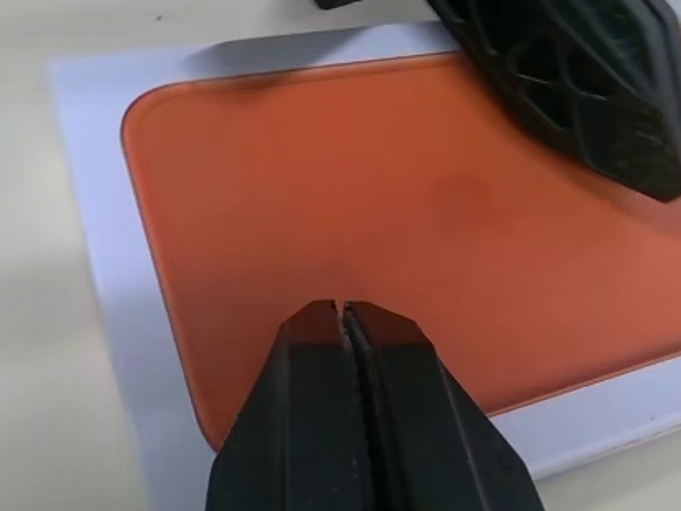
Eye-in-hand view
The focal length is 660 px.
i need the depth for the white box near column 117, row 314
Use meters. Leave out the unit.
0.104
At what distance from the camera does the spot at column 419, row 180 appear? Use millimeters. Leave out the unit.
128
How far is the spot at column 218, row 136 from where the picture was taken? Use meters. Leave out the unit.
0.119
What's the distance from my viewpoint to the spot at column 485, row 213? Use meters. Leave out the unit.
0.127
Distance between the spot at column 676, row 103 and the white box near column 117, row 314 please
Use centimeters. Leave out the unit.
10.9
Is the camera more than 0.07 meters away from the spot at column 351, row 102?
yep
